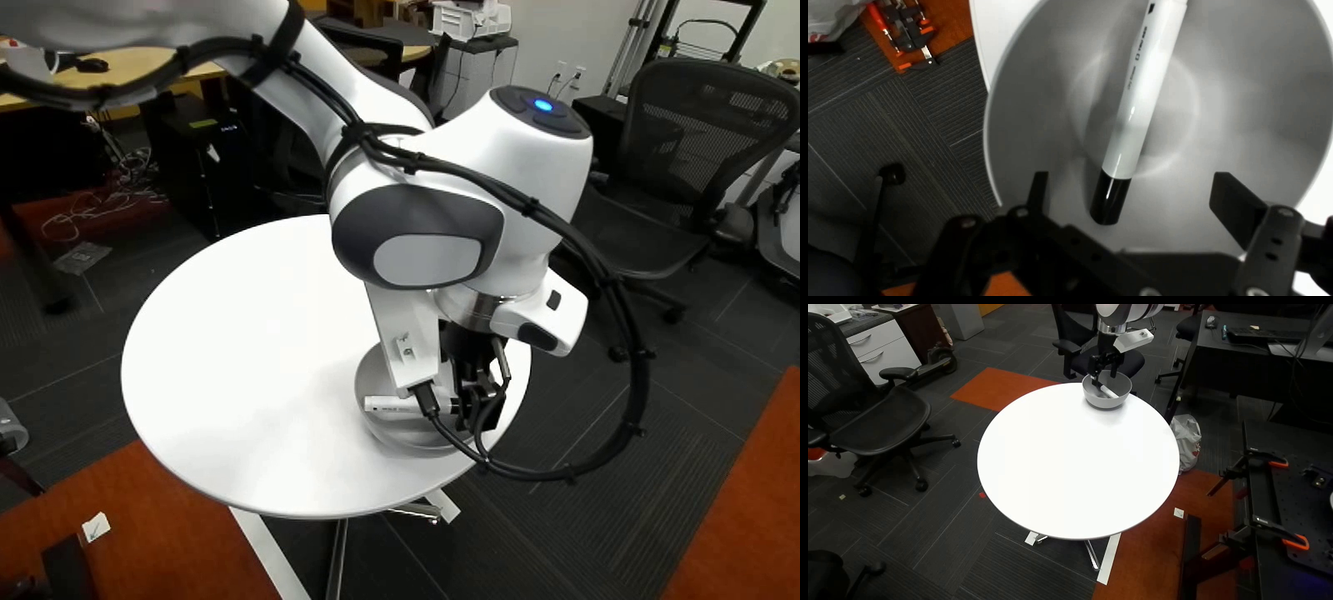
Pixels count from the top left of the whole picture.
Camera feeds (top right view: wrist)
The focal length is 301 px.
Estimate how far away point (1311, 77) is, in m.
0.149
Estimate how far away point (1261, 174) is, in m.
0.179
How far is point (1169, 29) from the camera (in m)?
0.152
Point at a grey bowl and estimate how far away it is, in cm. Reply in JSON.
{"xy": [1037, 102], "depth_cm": 16.6}
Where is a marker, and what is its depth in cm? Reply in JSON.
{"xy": [1142, 90], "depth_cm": 16.5}
